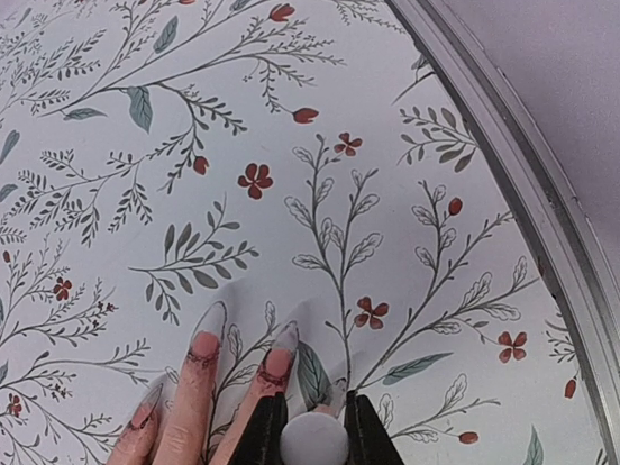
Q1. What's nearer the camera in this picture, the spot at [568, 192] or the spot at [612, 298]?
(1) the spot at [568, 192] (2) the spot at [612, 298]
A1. 2

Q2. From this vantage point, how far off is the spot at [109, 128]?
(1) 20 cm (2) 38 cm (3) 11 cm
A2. 1

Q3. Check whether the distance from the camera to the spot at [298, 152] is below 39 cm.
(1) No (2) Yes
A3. 2

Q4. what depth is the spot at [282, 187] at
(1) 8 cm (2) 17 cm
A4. 2

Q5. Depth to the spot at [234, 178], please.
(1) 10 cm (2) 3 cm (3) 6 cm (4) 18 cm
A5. 4

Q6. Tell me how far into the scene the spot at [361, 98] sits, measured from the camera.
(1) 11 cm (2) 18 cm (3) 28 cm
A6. 2

